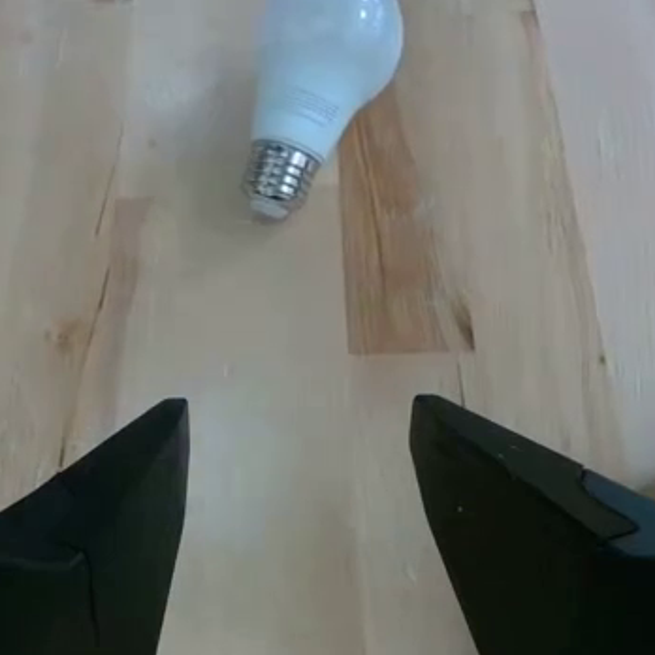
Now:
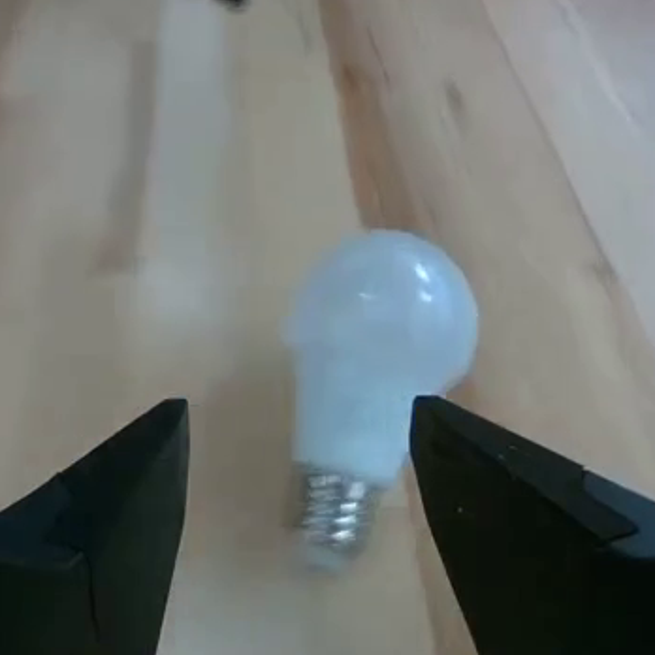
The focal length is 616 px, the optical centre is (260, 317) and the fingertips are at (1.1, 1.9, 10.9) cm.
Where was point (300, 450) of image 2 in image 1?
[256, 131]
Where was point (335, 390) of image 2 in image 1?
[287, 79]
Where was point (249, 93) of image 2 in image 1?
out of view
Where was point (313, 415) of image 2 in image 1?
[268, 100]
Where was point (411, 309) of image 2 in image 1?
[352, 19]
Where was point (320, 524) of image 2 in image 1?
[269, 181]
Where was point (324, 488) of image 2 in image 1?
[273, 155]
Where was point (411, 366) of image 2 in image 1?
[346, 63]
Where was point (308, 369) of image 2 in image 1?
[267, 65]
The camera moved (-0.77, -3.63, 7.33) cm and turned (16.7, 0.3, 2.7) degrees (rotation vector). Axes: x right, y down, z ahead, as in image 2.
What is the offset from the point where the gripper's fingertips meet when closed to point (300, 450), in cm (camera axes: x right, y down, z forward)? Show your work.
In image 1: (256, 131)
Lens distortion: small
Corrected for the turn = (256, 131) rotated by (-16.7, -0.3, -2.7) degrees = (249, 316)
Disparity in y = 316 − 450 = -134 px
Pixels from centre = 316 − 317 = -1 px
Depth = (focal length × move down − pixels from centre × move ahead) ÷ disparity = (616 × (-3.63) − (-1) × 7.33) ÷ (-134) = (-2236.08 − (-7.33)) ÷ (-134) = -2228.75 ÷ (-134) = 16.6 cm
Right of the camera = (x − centre x) × depth ÷ focal length = (300 − 260) × 16.6 ÷ 616 = 1.1 cm
Down from the camera = (y − centre y) × depth ÷ focal length = (450 − 317) × 16.6 ÷ 616 = 3.6 cm
Offset = (right, down, depth) − fingertips = (1.1, 3.6, 16.6) − (1.1, 1.9, 10.9) = (0.0, 1.7, 5.7) cm
Between the fingers? no
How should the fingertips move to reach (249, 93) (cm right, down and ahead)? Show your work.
In image 1: out of view, so can't triangulate
Estimated depth ≈ 32.4 cm
Right of the camera = (x − centre x) × depth ÷ focal length = (249 − 260) × 32.4 ÷ 616 = -0.6 cm
Down from the camera = (y − centre y) × depth ÷ focal length = (93 − 317) × 32.4 ÷ 616 = -11.8 cm
Offset = (right, down, depth) − fingertips = (-0.6, -11.8, 32.4) − (1.1, 1.9, 10.9) = (-1.7, -13.7, 21.5) cm
Between the fingers? no
